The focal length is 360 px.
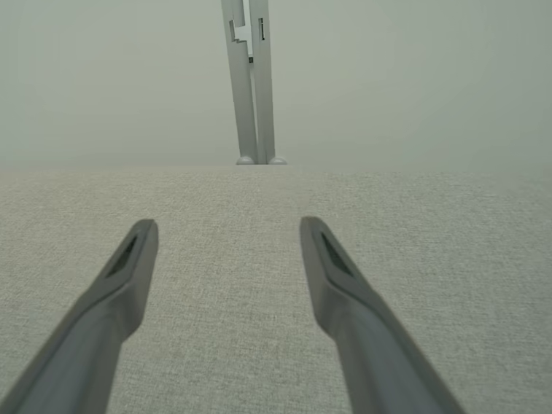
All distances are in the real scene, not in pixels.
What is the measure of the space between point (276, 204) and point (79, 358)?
29.5 cm

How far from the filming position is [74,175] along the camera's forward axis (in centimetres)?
44.5

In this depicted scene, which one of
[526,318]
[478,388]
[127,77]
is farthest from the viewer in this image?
[127,77]

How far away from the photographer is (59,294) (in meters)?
0.252

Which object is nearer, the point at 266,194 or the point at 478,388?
the point at 478,388

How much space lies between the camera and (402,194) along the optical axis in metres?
0.362

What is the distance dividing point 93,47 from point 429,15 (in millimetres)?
601

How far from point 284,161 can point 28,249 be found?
0.529m

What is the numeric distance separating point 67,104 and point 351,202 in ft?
2.257

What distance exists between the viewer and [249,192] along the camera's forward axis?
377 mm

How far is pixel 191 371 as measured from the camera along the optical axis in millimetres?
204

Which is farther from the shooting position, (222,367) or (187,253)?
(187,253)

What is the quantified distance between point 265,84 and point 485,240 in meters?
0.484

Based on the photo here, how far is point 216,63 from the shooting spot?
664mm

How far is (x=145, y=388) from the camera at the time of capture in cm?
19.6

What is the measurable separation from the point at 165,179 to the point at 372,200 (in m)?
0.228

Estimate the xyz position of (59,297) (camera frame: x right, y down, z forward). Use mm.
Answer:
(-163, 70, 251)

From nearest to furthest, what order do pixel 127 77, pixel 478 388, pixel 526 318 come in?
1. pixel 478 388
2. pixel 526 318
3. pixel 127 77

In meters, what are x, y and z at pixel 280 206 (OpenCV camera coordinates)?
(0.003, 0.000, 0.346)

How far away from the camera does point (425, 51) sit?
0.621 m

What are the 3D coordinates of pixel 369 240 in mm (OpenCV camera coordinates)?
(71, 26, 299)

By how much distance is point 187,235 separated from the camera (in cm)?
30.8

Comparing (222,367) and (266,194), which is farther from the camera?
(266,194)
